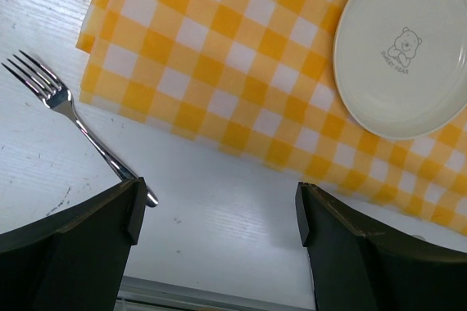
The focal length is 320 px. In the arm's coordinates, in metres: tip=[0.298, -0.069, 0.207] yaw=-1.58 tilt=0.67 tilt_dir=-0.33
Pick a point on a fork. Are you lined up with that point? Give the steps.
Fork: at (36, 76)
Spot straight below the gripper: (182, 125)
Gap right in the image ≈ -0.130 m
Gap up in the image ≈ 0.048 m
Image right, in the arm's axes = (cos(yaw), sin(yaw)) = (cos(-1.58), sin(-1.58)) = (-0.009, -1.000)
Image up, in the arm's axes = (-sin(yaw), cos(yaw)) = (1.000, -0.009)
Move = gap right · image right + gap up · image up = -0.130 · (-0.009, -1.000) + 0.048 · (1.000, -0.009) = (0.049, 0.130) m
Goal = tip + move = (0.298, -0.069) + (0.049, 0.130) = (0.347, 0.061) m
Distance to move = √(0.049² + 0.130²) = 0.139 m
Lined up (within 0.02 m)? 0.139 ≥ 0.02, so no
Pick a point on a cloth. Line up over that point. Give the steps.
Cloth: at (209, 45)
Spot straight below the gripper: (182, 125)
Gap right in the image ≈ 0.028 m
Gap up in the image ≈ 0.077 m
Image right, in the arm's axes = (cos(yaw), sin(yaw)) = (cos(-1.58), sin(-1.58)) = (-0.009, -1.000)
Image up, in the arm's axes = (-sin(yaw), cos(yaw)) = (1.000, -0.009)
Move = gap right · image right + gap up · image up = 0.028 · (-0.009, -1.000) + 0.077 · (1.000, -0.009) = (0.077, -0.029) m
Goal = tip + move = (0.298, -0.069) + (0.077, -0.029) = (0.375, -0.098) m
Distance to move = √(0.077² + (-0.029)²) = 0.082 m
Lined up already (within 0.02 m)? 0.082 ≥ 0.02, so no
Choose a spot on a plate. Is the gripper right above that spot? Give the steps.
Plate: at (414, 41)
Spot straight below the gripper: (182, 125)
Gap right in the image ≈ 0.261 m
Gap up in the image ≈ 0.087 m
Image right, in the arm's axes = (cos(yaw), sin(yaw)) = (cos(-1.58), sin(-1.58)) = (-0.009, -1.000)
Image up, in the arm's axes = (-sin(yaw), cos(yaw)) = (1.000, -0.009)
Move = gap right · image right + gap up · image up = 0.261 · (-0.009, -1.000) + 0.087 · (1.000, -0.009) = (0.085, -0.262) m
Goal = tip + move = (0.298, -0.069) + (0.085, -0.262) = (0.383, -0.331) m
Distance to move = √(0.085² + (-0.262)²) = 0.275 m
Lined up (within 0.02 m)? 0.275 ≥ 0.02, so no
